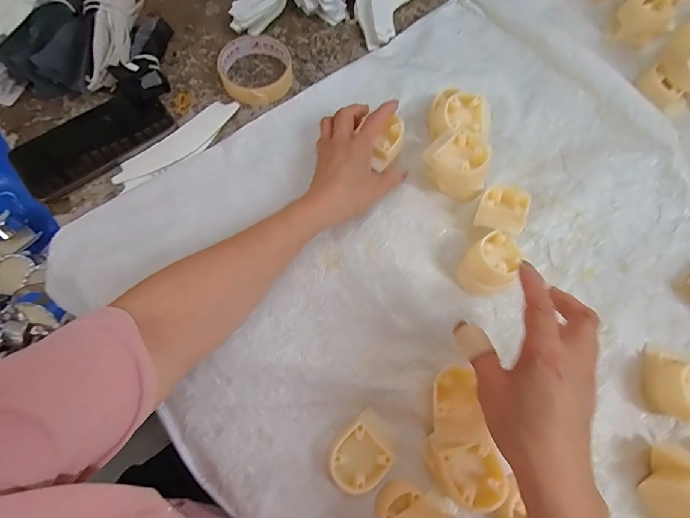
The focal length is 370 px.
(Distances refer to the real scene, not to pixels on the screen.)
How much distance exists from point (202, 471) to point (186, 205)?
10.16 inches

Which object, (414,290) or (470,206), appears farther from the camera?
(470,206)

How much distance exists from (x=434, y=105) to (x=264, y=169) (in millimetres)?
207

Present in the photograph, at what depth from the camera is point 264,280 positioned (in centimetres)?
32.6

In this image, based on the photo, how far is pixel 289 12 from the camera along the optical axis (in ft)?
1.63

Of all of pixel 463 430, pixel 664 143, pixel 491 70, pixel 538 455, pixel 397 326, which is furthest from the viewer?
pixel 491 70

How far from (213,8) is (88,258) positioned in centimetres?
36.5

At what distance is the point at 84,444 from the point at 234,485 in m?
0.14

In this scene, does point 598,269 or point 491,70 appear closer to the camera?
point 598,269

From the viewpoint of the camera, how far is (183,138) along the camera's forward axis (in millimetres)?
421

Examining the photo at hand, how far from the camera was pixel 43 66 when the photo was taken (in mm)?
398

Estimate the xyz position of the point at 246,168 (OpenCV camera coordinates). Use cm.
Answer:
(-11.0, -10.1, 41.5)

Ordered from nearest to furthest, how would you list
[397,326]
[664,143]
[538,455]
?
[538,455], [397,326], [664,143]

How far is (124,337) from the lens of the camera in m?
0.26

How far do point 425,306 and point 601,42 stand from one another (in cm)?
45.1

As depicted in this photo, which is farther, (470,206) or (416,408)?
(470,206)

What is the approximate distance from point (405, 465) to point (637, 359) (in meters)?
0.25

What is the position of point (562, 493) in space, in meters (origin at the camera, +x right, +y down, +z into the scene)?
(0.117, 0.125, 0.200)

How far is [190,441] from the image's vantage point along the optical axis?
0.33 metres

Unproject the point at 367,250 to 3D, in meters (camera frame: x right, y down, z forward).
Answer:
(0.023, -0.008, 0.383)

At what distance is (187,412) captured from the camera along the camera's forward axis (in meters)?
0.33

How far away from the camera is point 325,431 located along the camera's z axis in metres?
0.33

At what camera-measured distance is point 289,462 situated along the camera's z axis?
32.2 centimetres
